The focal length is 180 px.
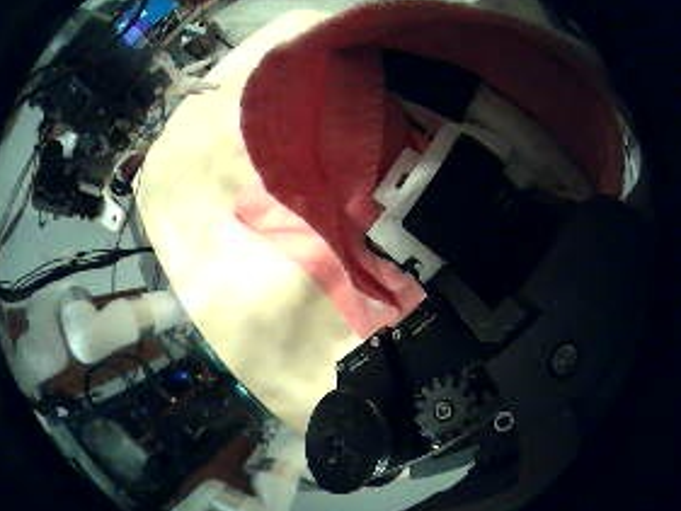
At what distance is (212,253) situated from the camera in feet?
0.95

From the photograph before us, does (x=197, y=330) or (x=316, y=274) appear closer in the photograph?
(x=316, y=274)

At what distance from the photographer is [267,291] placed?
0.28 meters

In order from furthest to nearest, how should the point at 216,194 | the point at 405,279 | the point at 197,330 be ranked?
the point at 197,330
the point at 216,194
the point at 405,279

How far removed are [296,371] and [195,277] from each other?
271mm

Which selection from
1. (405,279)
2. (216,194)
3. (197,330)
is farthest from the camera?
(197,330)

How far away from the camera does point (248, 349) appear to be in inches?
11.78

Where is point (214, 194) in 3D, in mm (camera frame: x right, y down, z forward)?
(-231, -109, 276)

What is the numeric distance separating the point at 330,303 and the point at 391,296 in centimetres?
8.8

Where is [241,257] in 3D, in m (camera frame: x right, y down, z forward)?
(-0.167, 0.007, 0.281)

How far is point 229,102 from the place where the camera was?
25.4cm

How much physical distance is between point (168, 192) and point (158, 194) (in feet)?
0.17

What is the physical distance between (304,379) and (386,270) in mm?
242

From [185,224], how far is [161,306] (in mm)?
195

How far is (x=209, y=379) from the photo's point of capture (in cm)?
37.1

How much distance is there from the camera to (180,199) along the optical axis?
29.0 centimetres

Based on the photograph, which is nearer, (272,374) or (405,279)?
(405,279)

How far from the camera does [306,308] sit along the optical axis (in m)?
0.27

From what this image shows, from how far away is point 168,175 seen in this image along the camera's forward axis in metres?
0.29

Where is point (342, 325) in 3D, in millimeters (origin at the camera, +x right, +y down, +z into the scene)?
(5, 106, 269)

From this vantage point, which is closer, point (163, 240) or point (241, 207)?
point (241, 207)

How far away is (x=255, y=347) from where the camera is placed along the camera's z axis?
11.66 inches

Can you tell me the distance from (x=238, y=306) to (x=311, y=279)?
0.492 ft
